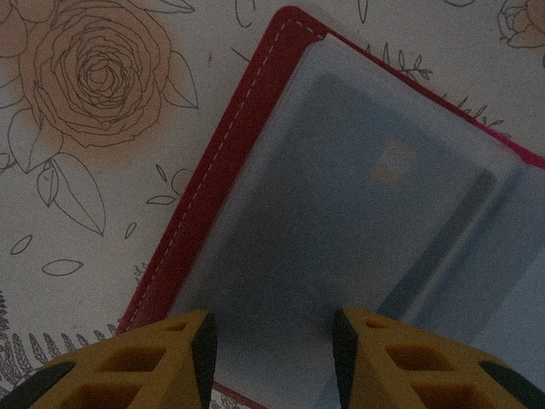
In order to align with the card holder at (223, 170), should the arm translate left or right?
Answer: It's left for the card holder at (223, 170).
